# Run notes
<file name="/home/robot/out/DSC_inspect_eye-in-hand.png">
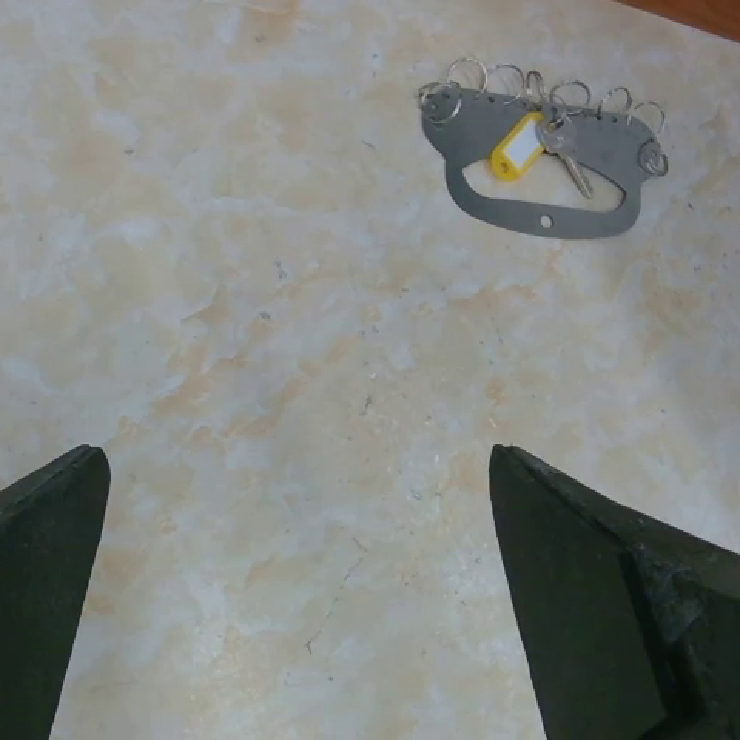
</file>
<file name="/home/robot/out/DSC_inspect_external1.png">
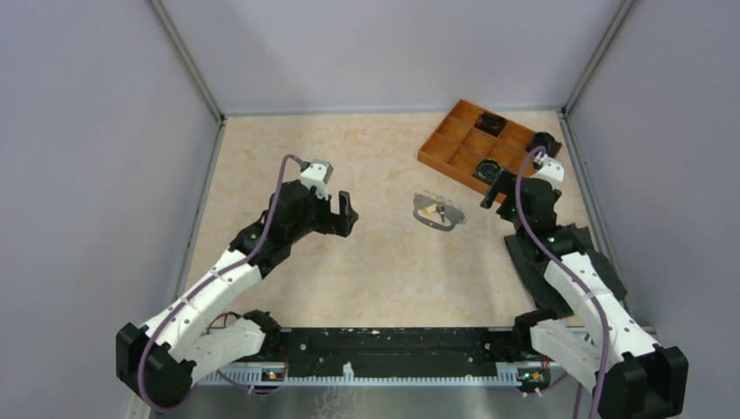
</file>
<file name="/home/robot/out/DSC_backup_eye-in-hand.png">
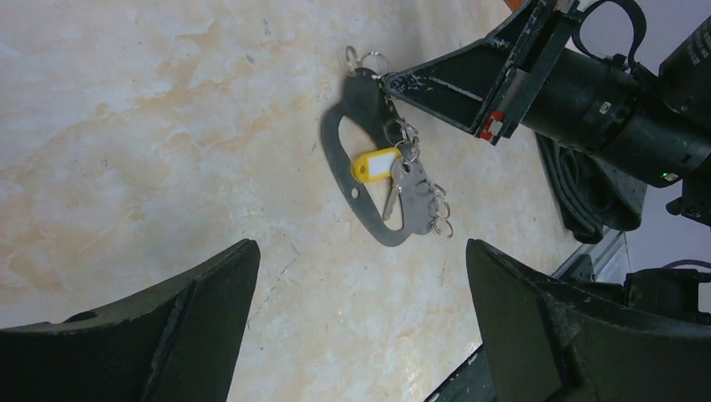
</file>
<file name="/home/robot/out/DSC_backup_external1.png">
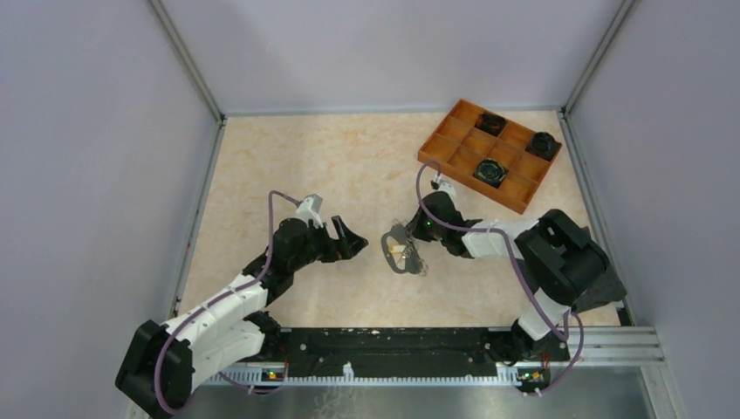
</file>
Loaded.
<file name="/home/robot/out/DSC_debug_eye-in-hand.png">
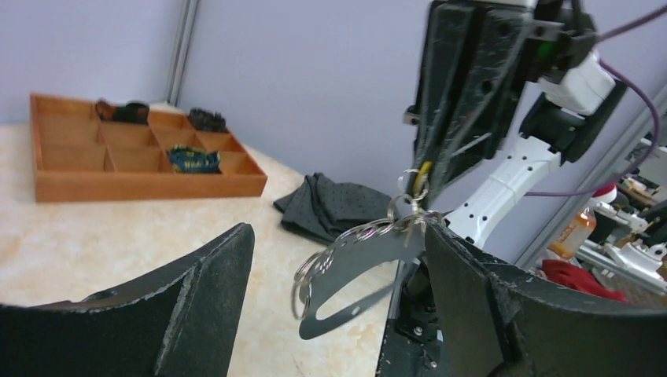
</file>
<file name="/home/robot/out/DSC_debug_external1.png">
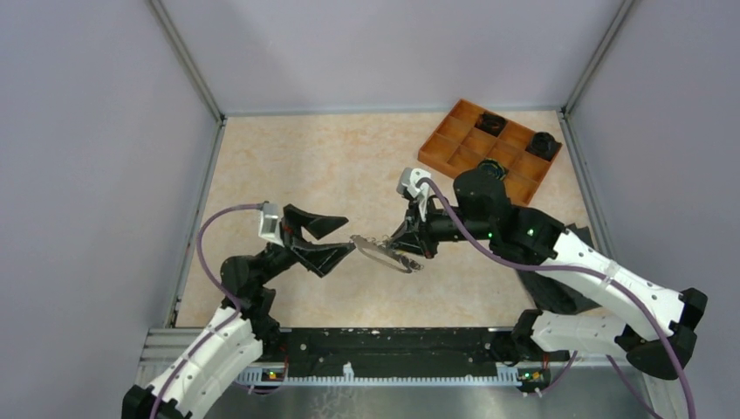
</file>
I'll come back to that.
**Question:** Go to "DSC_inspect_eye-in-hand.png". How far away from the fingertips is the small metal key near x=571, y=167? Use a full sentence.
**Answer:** Measured from the fingertips, the small metal key near x=571, y=167 is 0.325 m away.

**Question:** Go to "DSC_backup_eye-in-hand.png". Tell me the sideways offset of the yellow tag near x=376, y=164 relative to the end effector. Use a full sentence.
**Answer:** The side offset from the fingertips to the yellow tag near x=376, y=164 works out to 0.011 m right.

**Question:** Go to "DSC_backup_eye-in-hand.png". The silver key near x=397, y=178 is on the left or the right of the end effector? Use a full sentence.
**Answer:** To grasp the silver key near x=397, y=178, the jaws have to slide right.

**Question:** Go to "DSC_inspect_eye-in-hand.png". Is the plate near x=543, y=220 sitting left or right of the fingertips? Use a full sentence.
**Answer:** With respect to the fingers, the plate near x=543, y=220 is located on the right.

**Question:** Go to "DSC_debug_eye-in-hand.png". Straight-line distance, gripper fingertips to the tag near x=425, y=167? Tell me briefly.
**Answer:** Distance from the fingertips to the tag near x=425, y=167: 0.082 m.

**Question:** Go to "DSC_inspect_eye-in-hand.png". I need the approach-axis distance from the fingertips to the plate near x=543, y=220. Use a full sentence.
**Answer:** Moving straight along its axis, the tool tip reaches the level of the plate near x=543, y=220 after 0.233 m.

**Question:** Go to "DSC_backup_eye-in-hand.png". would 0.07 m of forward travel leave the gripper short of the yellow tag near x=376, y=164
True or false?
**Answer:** true

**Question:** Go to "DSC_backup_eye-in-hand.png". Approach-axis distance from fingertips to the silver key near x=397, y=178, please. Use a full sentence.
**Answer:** Depth-wise, along the approach, the silver key near x=397, y=178 lies in front of the fingers by 0.125 m.

